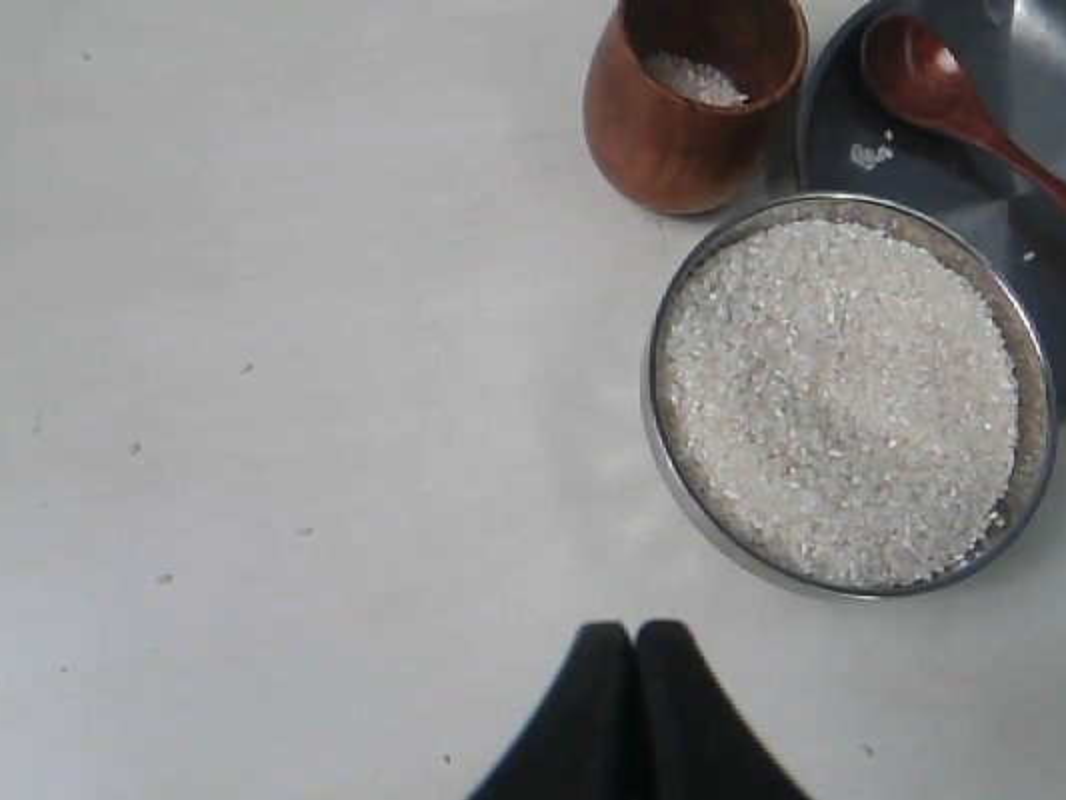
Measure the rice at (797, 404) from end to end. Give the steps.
Real size ≈ 12.4 cm
Edge pixels: (661, 404), (1017, 404)
Size in pixels = 1017 - 661 = 356 px
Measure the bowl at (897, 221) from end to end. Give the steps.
Real size ≈ 13.9 cm
Edge pixels: (643, 395), (1053, 395)
Size in pixels = 1053 - 643 = 410 px
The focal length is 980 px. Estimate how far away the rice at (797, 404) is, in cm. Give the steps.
Distance from the camera = focal length · real size / size in pixels = 980 · 12.4 / 356 = 34.1 cm
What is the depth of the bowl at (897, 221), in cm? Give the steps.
Distance from the camera = focal length · real size / size in pixels = 980 · 13.9 / 410 = 33.2 cm
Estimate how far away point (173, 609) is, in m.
0.321
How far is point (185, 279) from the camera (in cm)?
35.3
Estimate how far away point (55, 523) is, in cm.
32.3
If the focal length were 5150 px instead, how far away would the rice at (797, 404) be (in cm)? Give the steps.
Distance from the camera = focal length · real size / size in pixels = 5150 · 12.4 / 356 = 179.4 cm
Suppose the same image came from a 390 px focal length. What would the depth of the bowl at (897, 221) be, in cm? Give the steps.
Distance from the camera = focal length · real size / size in pixels = 390 · 13.9 / 410 = 13.2 cm
